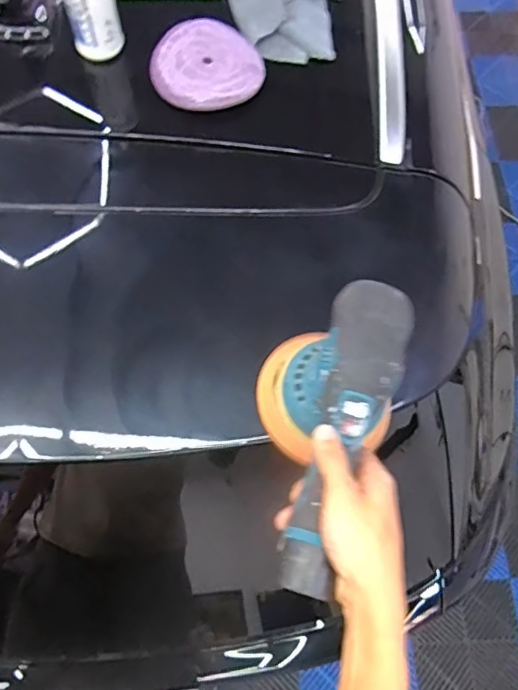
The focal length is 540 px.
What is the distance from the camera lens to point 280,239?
643 mm

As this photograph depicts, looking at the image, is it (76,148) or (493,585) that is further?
(493,585)

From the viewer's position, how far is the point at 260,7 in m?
0.73

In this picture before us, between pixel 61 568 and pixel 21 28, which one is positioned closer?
pixel 21 28

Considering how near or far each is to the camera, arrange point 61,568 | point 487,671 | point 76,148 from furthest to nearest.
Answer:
point 487,671, point 61,568, point 76,148

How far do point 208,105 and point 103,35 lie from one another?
0.16m

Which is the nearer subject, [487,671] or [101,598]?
[101,598]

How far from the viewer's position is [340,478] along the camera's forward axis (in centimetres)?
40.6

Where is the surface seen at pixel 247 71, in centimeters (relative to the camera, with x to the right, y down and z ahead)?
(-1.6, -36.0, 70.0)

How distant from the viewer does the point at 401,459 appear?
1.08 metres

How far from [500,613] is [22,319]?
2008 mm

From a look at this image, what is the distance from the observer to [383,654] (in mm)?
365

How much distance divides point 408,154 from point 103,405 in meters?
0.51

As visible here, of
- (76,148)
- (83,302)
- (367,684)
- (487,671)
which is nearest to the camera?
(367,684)

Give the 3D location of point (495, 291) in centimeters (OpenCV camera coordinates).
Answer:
(49.3, -11.1, 111.8)

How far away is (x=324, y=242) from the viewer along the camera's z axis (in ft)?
2.13

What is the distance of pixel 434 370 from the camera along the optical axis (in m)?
0.64

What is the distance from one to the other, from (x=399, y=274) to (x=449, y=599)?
1.984 feet

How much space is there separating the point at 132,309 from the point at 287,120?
334 mm

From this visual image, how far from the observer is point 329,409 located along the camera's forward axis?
46.1cm

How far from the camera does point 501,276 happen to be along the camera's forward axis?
44.52 inches

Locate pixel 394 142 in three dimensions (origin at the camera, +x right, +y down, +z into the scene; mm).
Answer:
(185, -276, 726)

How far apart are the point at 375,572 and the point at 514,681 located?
193.8 centimetres
